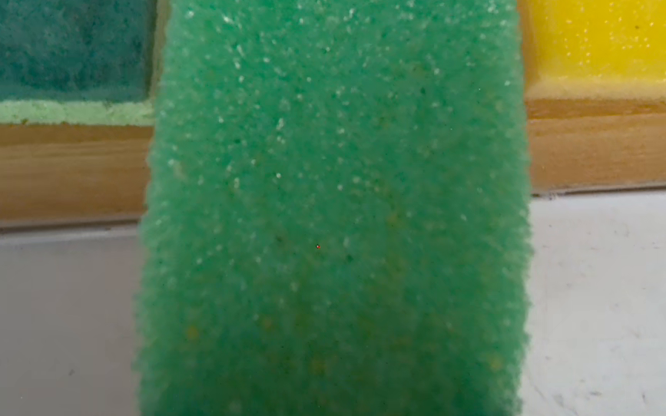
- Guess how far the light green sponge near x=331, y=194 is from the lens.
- 0.086 m
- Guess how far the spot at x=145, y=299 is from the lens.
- 0.084 m
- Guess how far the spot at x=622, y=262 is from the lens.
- 0.184 m
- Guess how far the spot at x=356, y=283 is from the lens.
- 0.084 m
